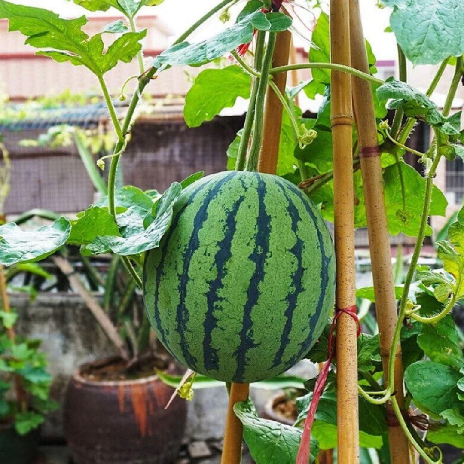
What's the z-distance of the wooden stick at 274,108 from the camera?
I'd say 99.1 cm.

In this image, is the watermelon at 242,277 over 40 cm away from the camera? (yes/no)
yes

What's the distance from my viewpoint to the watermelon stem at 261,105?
Depth: 89.9 cm.

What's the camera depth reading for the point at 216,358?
Close to 86.6 cm.

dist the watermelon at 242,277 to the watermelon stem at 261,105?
Around 19.2 cm.

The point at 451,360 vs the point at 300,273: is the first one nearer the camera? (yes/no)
no

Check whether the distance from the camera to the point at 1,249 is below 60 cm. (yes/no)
no

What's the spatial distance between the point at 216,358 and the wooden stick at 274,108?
31.1 cm

